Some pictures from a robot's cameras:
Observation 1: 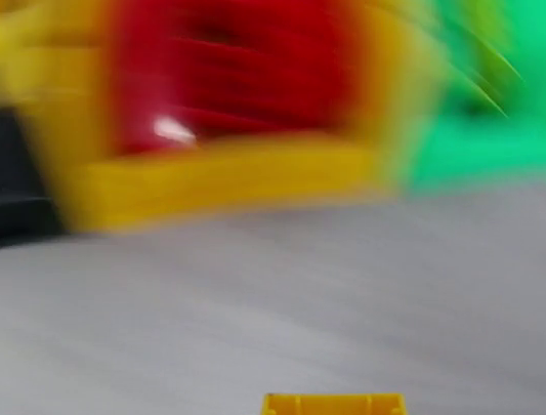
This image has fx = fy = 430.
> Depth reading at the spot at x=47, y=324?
17.2 cm
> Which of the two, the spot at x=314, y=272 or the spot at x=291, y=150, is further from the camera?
the spot at x=314, y=272
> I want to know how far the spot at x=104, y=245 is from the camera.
18.2 cm
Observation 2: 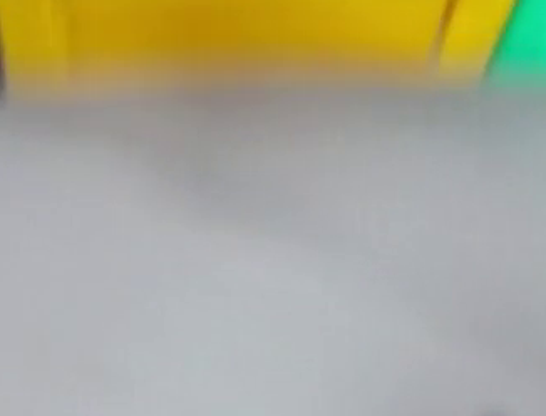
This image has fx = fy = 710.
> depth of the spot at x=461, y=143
21.3 cm
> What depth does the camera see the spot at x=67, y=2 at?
14.1 cm
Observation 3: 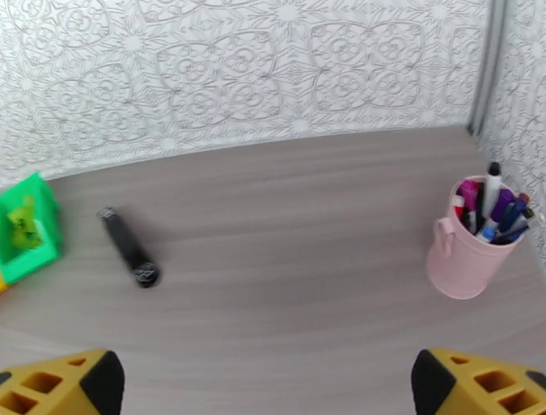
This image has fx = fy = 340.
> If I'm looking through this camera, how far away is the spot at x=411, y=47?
48.4 cm
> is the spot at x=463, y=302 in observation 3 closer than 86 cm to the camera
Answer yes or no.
yes
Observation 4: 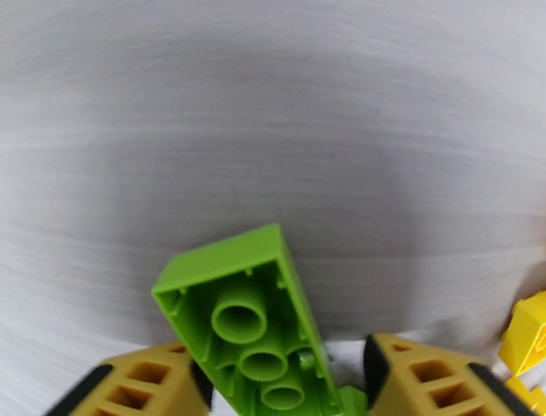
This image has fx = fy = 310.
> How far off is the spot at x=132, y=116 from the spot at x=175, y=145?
1.6 cm
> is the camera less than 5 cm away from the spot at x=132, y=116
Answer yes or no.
no
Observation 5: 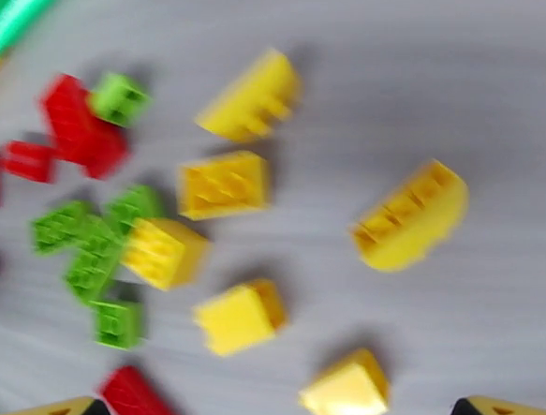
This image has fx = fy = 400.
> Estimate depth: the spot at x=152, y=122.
27.7 cm
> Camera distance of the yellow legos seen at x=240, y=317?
21.3 cm
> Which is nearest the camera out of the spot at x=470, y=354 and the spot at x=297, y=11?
the spot at x=470, y=354
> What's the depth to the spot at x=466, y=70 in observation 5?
20.9 cm
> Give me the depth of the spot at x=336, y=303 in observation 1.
20.3 cm
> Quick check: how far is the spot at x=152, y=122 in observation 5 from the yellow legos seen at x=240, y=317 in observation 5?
15.5 cm
